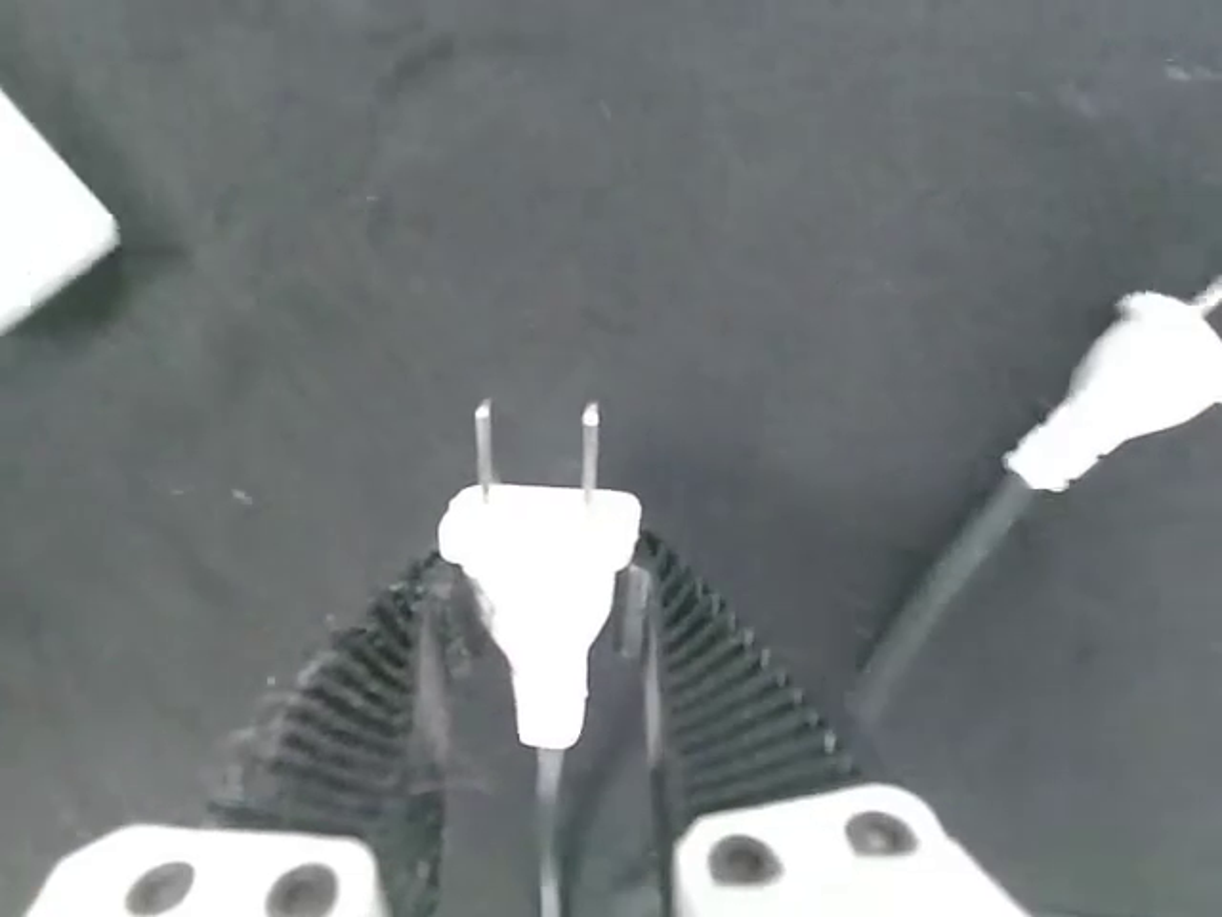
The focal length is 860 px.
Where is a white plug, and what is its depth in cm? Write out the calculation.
Position in the image: (541, 553)
Endpoints: (439, 540), (613, 591)
Size in pixels = sqrt((613 - 439)^2 + (591 - 540)^2) = 181 px
Physical size ≈ 2.5 cm
Depth = focal length * physical size / size in pixels = 860 * 2.5 / 181 = 11.9 cm
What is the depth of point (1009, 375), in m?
0.16
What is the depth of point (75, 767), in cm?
17.1
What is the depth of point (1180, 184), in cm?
15.4
